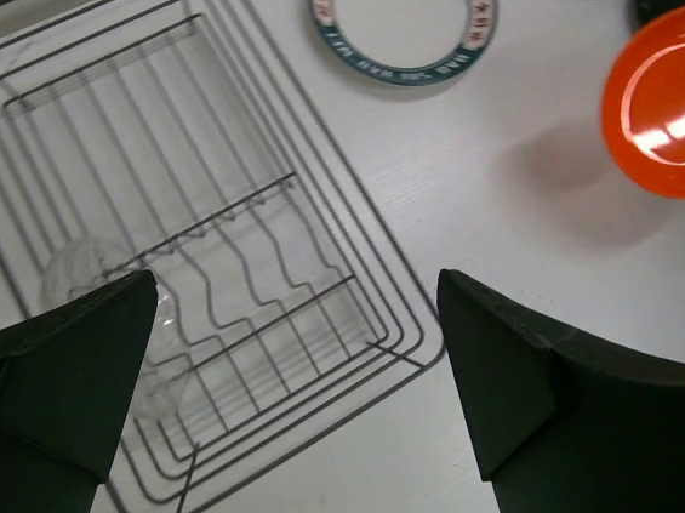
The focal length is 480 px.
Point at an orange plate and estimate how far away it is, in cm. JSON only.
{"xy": [649, 112], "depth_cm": 37.6}
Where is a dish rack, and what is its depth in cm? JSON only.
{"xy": [142, 119], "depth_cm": 46.3}
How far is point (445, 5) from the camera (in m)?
0.506
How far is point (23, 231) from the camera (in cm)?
43.5
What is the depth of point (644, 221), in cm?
48.1
